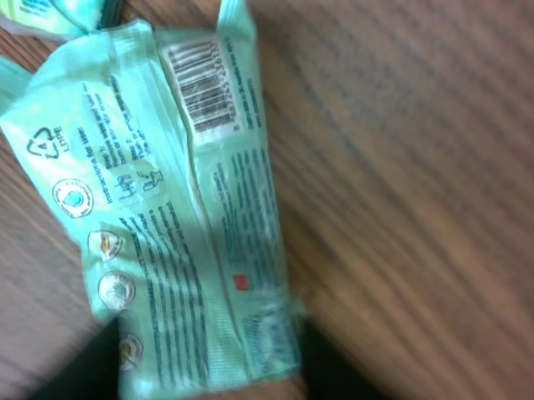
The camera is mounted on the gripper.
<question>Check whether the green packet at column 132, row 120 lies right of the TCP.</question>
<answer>no</answer>
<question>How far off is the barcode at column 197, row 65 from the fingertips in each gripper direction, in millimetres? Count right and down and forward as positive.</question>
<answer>[-5, -65, +17]</answer>
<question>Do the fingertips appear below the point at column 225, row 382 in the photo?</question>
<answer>no</answer>
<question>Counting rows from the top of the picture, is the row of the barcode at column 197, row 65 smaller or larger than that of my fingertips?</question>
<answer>smaller</answer>
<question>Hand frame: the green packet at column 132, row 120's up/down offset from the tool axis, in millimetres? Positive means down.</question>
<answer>-53</answer>
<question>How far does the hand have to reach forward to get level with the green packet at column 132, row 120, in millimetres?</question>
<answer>12</answer>
